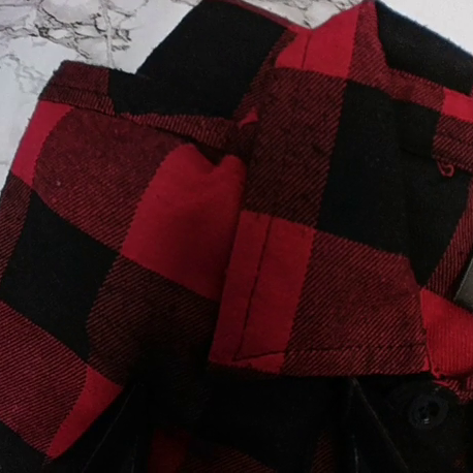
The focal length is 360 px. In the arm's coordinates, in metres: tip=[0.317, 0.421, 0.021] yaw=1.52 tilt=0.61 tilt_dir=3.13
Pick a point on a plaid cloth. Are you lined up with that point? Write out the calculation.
Plaid cloth: at (237, 224)
Where the gripper would land if it went straight down: (242, 402)
Error right in the picture ≈ 0.000 m
Error up in the picture ≈ 0.049 m
Picture right, in the arm's axes = (cos(yaw), sin(yaw)) = (cos(1.52), sin(1.52)) = (0.051, 0.999)
Picture up, in the arm's axes = (-sin(yaw), cos(yaw)) = (-0.999, 0.051)
Move = error right · picture right + error up · picture up = 0.000 · (0.051, 0.999) + 0.049 · (-0.999, 0.051) = (-0.049, 0.002) m
New position = tip + move = (0.317, 0.421) + (-0.049, 0.002) = (0.268, 0.423) m
Distance to move = √((-0.049)² + 0.002²) = 0.049 m
Lined up (within 0.02 m)? 0.049 ≥ 0.02, so no
